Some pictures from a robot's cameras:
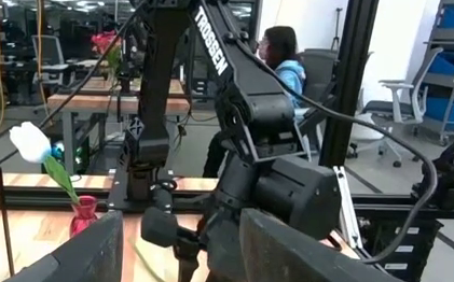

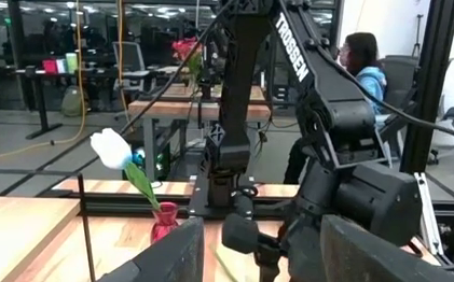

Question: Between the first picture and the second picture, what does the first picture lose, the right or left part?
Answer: left

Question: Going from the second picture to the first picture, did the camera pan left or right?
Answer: right

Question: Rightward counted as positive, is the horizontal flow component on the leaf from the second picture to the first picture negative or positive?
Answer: negative

